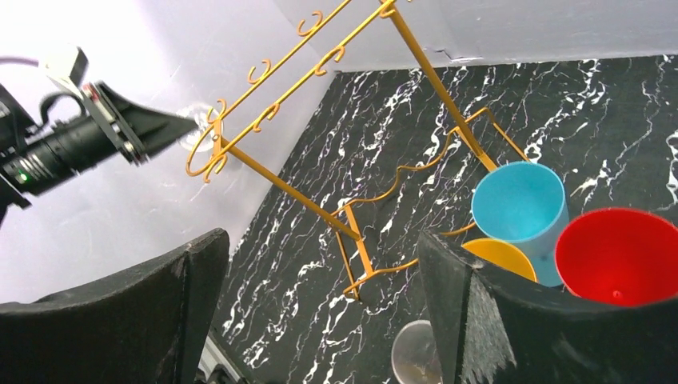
**Question:** Compare point (376, 111) with point (12, 138): which one is closer to the camera?
**Answer:** point (12, 138)

**Question:** Compare point (85, 46) with point (269, 128): which one is closer to the camera?
**Answer:** point (85, 46)

**Question:** Compare point (93, 166) with point (181, 173): which one is closer to the camera?
**Answer:** point (93, 166)

**Question:** Checking: how far is point (590, 49) from my camera right now?
**Answer:** 52.4 cm

**Question:** How far apart are point (93, 166) and point (376, 111) in real space, point to point?
**Answer:** 54.3 cm

